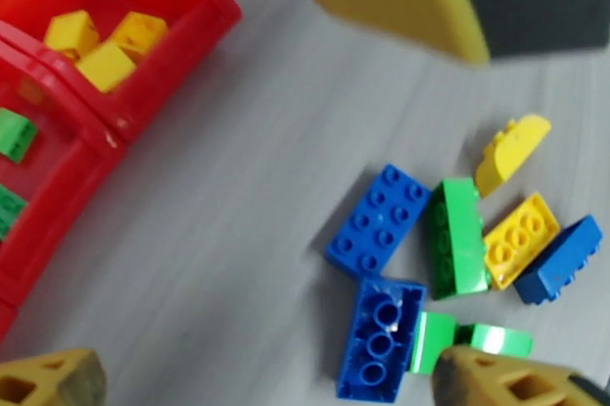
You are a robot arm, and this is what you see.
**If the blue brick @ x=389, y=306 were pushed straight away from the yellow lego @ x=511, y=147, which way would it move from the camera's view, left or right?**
left

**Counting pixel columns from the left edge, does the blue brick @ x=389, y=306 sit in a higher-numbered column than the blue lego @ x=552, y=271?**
no

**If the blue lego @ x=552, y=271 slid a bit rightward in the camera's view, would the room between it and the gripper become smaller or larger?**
larger

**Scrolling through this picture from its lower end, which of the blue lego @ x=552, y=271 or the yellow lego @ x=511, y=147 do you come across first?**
the blue lego

